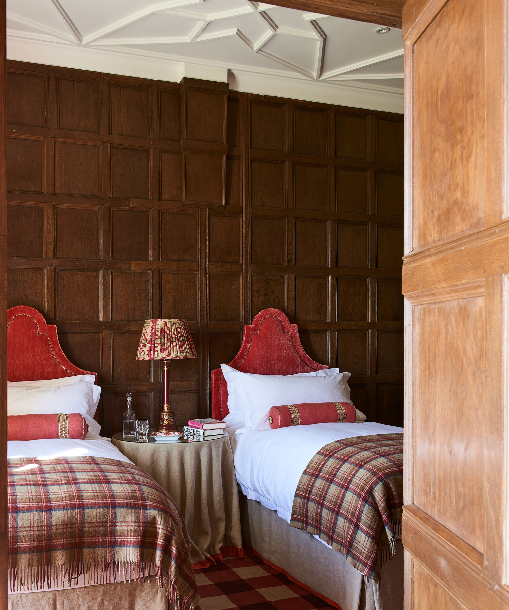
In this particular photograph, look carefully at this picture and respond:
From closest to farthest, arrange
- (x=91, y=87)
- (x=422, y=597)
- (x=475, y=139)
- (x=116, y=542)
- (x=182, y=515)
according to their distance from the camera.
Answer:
(x=475, y=139) < (x=422, y=597) < (x=116, y=542) < (x=182, y=515) < (x=91, y=87)

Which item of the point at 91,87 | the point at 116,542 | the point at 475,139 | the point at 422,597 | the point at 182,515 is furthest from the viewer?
the point at 91,87

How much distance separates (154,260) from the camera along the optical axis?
406 centimetres

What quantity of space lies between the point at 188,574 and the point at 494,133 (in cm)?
193

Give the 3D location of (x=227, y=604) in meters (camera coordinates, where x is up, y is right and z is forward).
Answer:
(-1.46, -0.13, 2.80)

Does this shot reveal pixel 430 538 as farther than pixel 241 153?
No

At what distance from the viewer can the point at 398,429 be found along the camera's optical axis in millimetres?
3445

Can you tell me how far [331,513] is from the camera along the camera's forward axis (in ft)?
8.79

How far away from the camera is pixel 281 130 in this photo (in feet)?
14.5

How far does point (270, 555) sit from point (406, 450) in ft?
6.79

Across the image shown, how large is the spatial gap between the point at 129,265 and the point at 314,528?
2.17 m

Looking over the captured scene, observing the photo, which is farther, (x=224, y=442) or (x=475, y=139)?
(x=224, y=442)

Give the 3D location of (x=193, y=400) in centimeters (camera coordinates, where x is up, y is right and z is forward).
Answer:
(-69, -44, 412)

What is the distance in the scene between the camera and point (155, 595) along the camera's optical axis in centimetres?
222

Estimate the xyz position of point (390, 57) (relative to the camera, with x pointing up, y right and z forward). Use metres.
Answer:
(1.76, 0.96, 4.06)

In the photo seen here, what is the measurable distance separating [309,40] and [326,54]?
25cm

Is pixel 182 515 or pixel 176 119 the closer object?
pixel 182 515

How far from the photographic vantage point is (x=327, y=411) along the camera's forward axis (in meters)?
3.66

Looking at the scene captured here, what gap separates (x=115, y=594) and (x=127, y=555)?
181 mm

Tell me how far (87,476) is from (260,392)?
5.23 feet

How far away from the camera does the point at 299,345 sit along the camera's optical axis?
4316mm

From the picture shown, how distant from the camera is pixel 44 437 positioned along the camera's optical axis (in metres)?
3.07

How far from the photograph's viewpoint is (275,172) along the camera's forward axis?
4.41 meters
